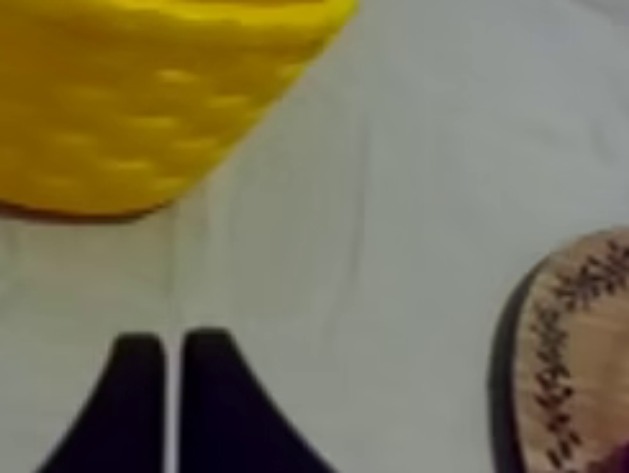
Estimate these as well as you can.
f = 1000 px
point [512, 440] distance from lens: 40.0 cm
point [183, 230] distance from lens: 41.0 cm
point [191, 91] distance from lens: 33.8 cm
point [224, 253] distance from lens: 41.1 cm
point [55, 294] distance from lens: 35.8 cm
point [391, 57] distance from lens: 58.3 cm
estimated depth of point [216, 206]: 43.0 cm
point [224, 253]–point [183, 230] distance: 2.0 cm
